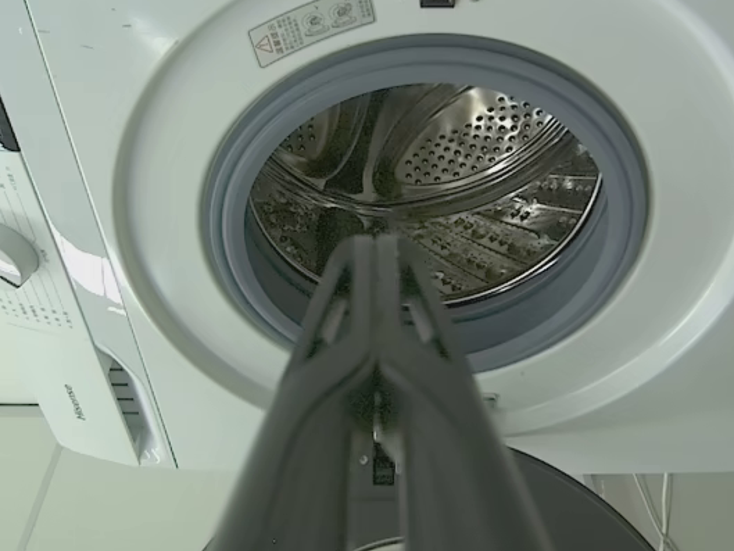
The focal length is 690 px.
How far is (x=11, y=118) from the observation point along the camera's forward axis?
0.453 metres

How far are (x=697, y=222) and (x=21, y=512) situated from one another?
3.987 ft

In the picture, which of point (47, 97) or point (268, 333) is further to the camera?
point (268, 333)

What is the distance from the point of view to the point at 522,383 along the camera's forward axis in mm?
663

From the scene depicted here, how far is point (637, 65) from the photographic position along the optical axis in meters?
0.436

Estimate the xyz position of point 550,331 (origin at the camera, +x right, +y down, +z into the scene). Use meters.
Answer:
(0.161, 0.048, 0.617)

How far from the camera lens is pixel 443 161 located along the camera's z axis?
0.890 meters

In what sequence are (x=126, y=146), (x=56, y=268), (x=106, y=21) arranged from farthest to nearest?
(x=56, y=268) > (x=126, y=146) > (x=106, y=21)

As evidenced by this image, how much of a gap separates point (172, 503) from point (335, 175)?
2.259 ft

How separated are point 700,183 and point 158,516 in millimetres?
1062

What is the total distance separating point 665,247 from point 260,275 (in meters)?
0.328

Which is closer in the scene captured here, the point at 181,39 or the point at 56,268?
the point at 181,39

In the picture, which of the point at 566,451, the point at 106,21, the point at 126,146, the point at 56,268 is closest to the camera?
the point at 106,21

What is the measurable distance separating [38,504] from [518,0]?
4.032ft

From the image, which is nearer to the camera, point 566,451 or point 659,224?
point 659,224

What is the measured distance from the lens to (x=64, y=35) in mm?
409

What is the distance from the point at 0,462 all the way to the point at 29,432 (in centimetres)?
7.4

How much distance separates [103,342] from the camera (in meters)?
0.608

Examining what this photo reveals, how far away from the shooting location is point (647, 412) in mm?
665

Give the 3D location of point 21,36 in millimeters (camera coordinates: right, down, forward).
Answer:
(-213, -147, 411)

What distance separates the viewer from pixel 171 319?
23.53 inches

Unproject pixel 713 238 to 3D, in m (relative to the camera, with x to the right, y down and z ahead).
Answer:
(0.269, -0.030, 0.533)

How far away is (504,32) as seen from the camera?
0.423 meters
